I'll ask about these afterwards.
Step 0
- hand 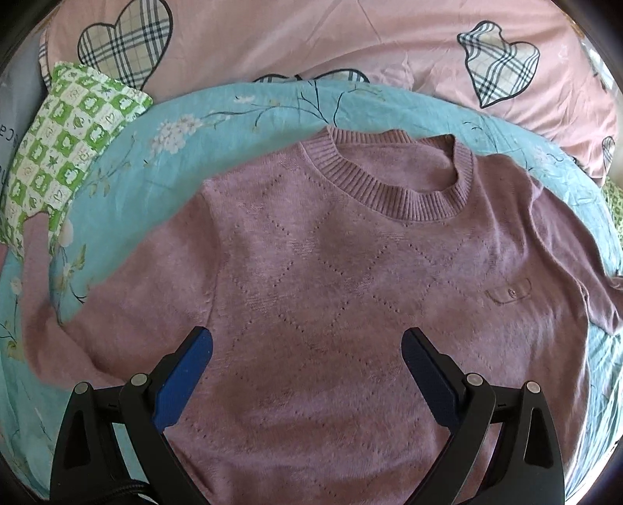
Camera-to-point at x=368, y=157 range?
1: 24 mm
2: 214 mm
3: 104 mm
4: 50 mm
2

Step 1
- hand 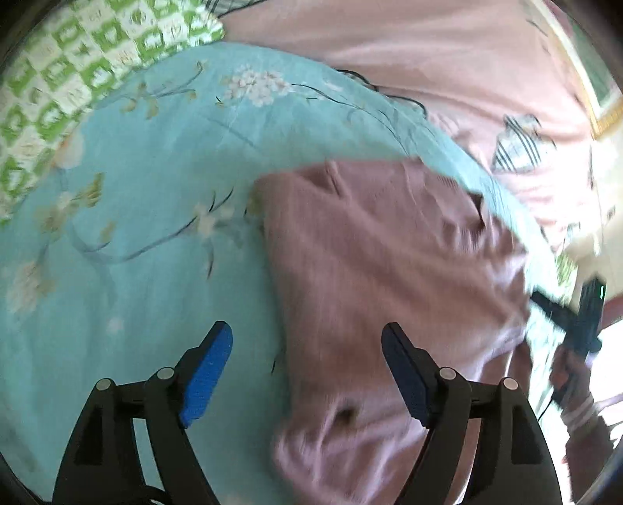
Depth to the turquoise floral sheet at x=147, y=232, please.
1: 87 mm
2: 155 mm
2

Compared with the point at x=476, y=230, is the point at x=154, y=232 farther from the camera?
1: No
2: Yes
1

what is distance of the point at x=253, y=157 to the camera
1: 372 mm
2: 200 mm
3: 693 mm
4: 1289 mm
2

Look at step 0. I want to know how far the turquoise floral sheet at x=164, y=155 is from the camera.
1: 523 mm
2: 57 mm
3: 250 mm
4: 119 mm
3

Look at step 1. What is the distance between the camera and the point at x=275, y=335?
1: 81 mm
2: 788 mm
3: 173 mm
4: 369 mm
3

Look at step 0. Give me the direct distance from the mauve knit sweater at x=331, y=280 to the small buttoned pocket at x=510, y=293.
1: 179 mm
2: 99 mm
1

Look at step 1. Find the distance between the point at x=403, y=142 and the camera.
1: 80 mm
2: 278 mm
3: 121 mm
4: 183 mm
2

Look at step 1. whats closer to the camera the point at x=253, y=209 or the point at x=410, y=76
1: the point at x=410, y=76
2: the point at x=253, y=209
2

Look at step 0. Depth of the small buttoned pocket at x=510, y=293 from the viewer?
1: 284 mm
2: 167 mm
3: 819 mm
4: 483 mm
2

